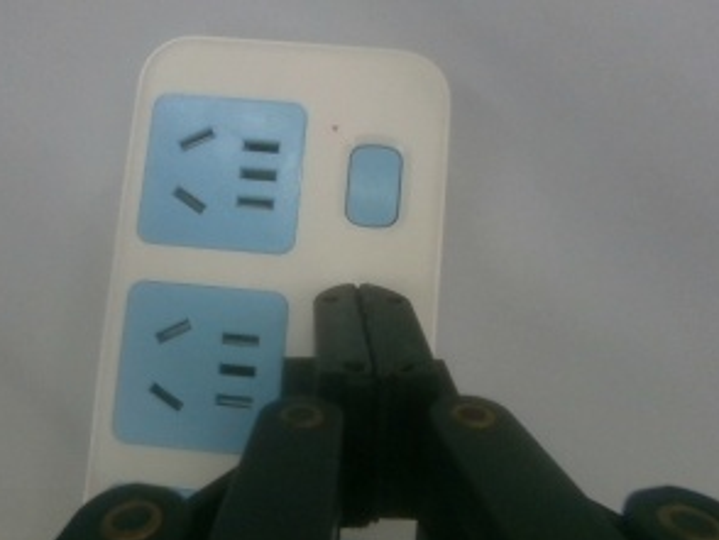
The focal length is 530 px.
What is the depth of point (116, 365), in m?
0.111
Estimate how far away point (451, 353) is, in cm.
13.9
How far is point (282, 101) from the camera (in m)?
0.117
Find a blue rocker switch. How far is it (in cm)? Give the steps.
Position in the image: (372, 184)
Endpoints: (371, 226), (376, 146)
Apparent size = sqrt((376 - 371)**2 + (226 - 146)**2) = 80 px
Physical size ~ 1.8 cm
Distance from the camera = focal length * physical size / apparent size = 530 * 1.8 / 80 = 11.9 cm
